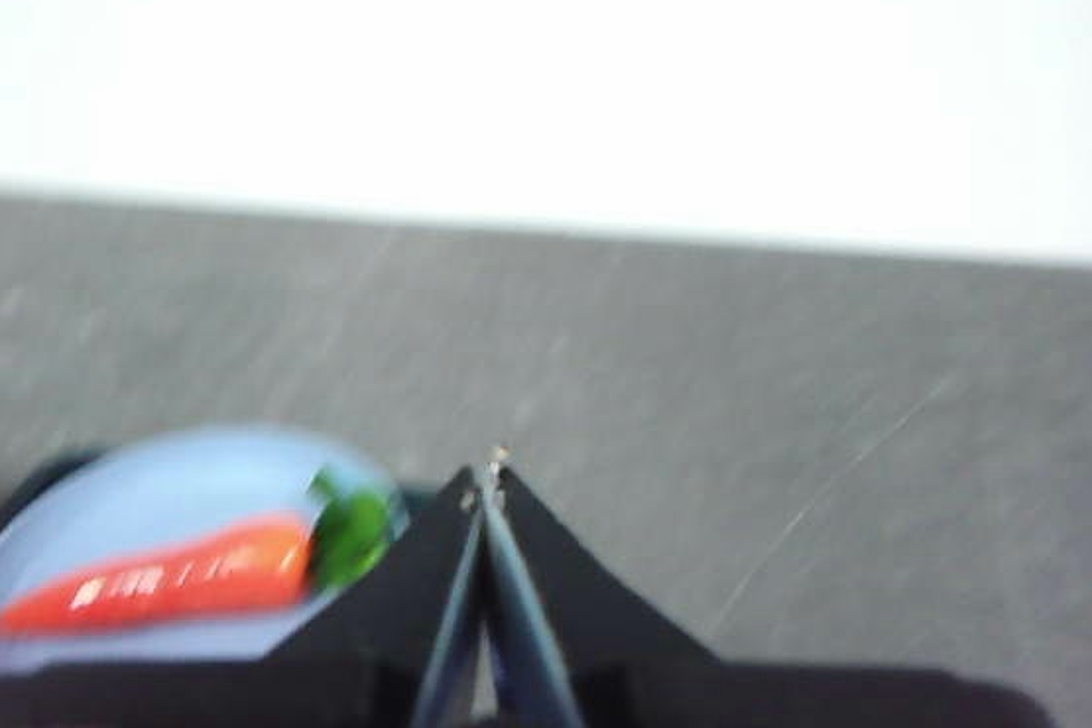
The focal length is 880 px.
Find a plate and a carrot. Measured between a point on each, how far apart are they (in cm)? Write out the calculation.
Plate: pixel (134, 508), depth ≈ 46.7 cm
Carrot: pixel (164, 575), depth ≈ 40.1 cm
Offset across the image ≈ 4.2 cm
Depth offset = 46.7 - 40.1 = 6.6 cm
Distance = √(offset across the image² + depth offset²) = √(4.2² + 6.6²) = 7.8 cm
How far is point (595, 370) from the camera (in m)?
0.612
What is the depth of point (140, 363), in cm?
61.6
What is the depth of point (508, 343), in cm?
64.2
